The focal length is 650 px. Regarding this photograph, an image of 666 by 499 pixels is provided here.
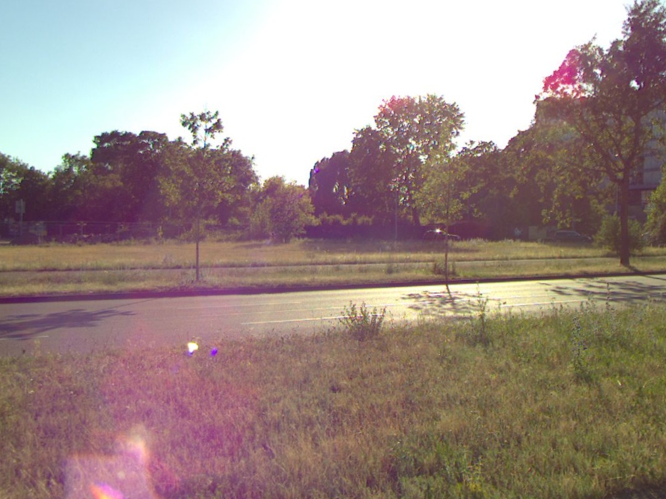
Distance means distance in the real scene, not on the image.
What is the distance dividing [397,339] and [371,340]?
36 centimetres

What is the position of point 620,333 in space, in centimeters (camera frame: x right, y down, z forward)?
(314, 88, 748)

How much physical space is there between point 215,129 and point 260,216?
5269cm

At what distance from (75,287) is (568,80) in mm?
21203

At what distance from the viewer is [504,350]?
6.57 meters

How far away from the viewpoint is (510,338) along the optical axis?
7110 mm

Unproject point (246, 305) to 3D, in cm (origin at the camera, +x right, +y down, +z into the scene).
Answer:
(-182, 111, 1343)

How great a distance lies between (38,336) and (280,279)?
9.82m

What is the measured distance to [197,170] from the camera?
1766cm

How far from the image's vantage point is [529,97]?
91.9 ft

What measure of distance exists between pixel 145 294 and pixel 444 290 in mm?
7697

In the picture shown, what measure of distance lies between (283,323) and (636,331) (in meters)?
5.18

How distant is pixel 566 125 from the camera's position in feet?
96.8

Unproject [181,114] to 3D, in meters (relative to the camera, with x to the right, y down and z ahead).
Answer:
(-4.23, -3.61, 17.63)

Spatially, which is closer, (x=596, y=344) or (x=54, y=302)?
(x=596, y=344)

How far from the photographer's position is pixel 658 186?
55548mm

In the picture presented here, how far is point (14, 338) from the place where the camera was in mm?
8894

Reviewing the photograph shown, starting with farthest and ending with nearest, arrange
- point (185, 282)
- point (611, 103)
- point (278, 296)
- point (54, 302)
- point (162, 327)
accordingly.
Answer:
point (611, 103) > point (185, 282) > point (278, 296) > point (54, 302) > point (162, 327)

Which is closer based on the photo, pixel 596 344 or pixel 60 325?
pixel 596 344

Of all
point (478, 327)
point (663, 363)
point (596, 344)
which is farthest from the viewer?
point (478, 327)

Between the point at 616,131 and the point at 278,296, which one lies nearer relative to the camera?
the point at 278,296

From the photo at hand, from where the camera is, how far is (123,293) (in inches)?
618

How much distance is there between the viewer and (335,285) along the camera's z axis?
62.8 feet
